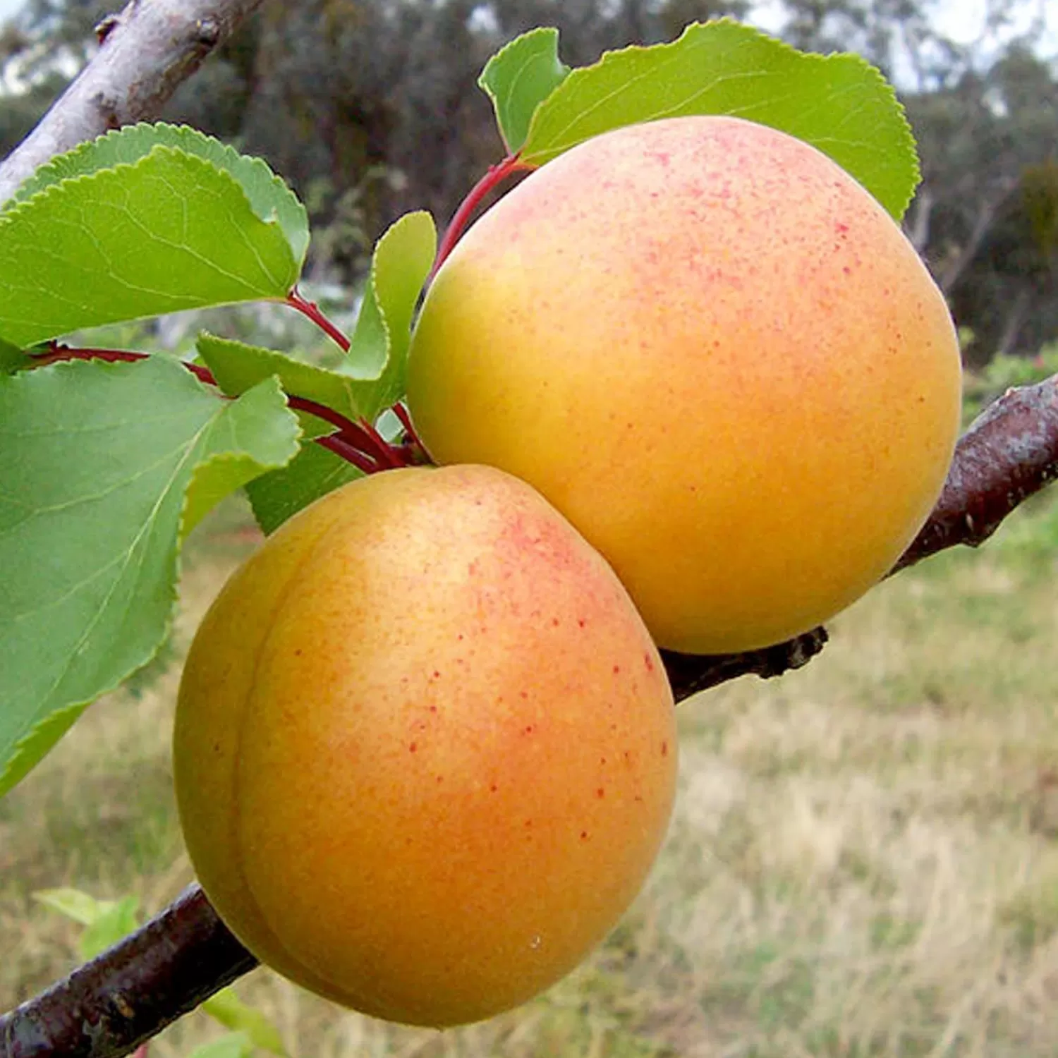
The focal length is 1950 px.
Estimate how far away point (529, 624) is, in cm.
17.7
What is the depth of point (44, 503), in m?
0.178
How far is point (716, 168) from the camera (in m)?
0.190
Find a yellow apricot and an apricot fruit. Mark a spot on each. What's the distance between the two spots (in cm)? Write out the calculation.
Yellow apricot: pixel (423, 746), depth ≈ 17.3 cm
Apricot fruit: pixel (700, 370), depth ≈ 18.2 cm
Difference across the image ≈ 4.2 cm
Depth difference = 18.2 - 17.3 = 0.9 cm
Straight-line distance = √(difference across the image² + depth difference²) = √(4.2² + 0.9²) = 4.3 cm
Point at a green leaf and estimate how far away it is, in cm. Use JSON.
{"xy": [740, 92], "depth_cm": 21.0}
